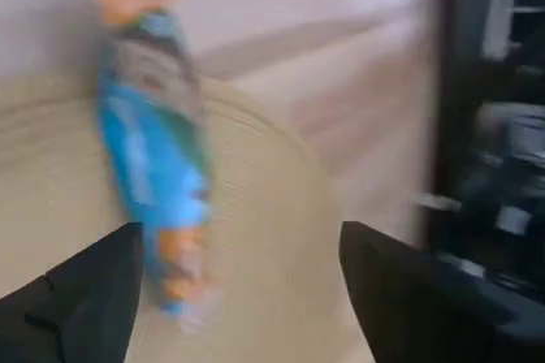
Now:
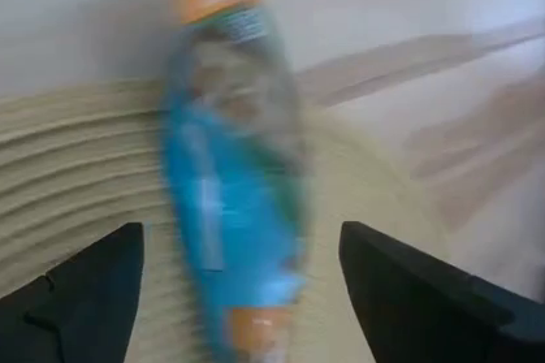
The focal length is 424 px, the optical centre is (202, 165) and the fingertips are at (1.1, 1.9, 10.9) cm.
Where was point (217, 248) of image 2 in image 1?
[147, 188]
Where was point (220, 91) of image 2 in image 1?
[140, 76]
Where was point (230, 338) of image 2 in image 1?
[160, 252]
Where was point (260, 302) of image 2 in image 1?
[181, 224]
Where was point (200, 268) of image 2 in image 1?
[135, 201]
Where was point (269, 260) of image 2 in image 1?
[186, 195]
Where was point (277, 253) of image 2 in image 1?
[190, 189]
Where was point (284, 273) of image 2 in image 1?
[196, 203]
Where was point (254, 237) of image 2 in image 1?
[173, 178]
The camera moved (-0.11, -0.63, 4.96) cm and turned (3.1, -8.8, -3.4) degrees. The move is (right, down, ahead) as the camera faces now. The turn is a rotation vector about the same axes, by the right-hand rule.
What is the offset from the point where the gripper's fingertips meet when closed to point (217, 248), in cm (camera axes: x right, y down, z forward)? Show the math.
In image 1: (147, 188)
Lens distortion: small
Corrected for the turn = (147, 188) rotated by (-3.1, 8.8, 3.4) degrees = (210, 209)
Parallax in y = 209 - 248 = -39 px
Pixels from centre = 209 - 165 = 44 px
Depth = (focal length * move down - pixels from centre * move ahead) / parallax = (424 * (-0.63) - 44 * 4.96) / (-39) = (-267.12 - 218.24) / (-39) = -485.36 / (-39) = 12.4 cm
Right of the camera = (x - centre x) * depth / focal length = (217 - 202) * 12.4 / 424 = 0.4 cm
Down from the camera = (y - centre y) * depth / focal length = (248 - 165) * 12.4 / 424 = 2.4 cm
From the fingertips = (right, down, depth) - fingertips = (0.4, 2.4, 12.4) - (1.1, 1.9, 10.9) = (-0.7, 0.5, 1.5) cm
Would closing now pinch that exact spot? maybe
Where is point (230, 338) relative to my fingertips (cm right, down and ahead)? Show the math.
In image 1: (160, 252)
Lens distortion: small
Corrected for the turn = (160, 252) rotated by (-3.1, 8.8, 3.4) degrees = (219, 275)
Parallax in y = 275 - 338 = -63 px
Pixels from centre = 275 - 165 = 110 px
Depth = (focal length * move down - pixels from centre * move ahead) / parallax = (424 * (-0.63) - 110 * 4.96) / (-63) = (-267.12 - 545.6) / (-63) = -812.72 / (-63) = 12.9 cm
Right of the camera = (x - centre x) * depth / focal length = (230 - 202) * 12.9 / 424 = 0.9 cm
Down from the camera = (y - centre y) * depth / focal length = (338 - 165) * 12.9 / 424 = 5.3 cm
From the fingertips = (right, down, depth) - fingertips = (0.9, 5.3, 12.9) - (1.1, 1.9, 10.9) = (-0.2, 3.4, 2.0) cm
Would closing now pinch that exact spot? no
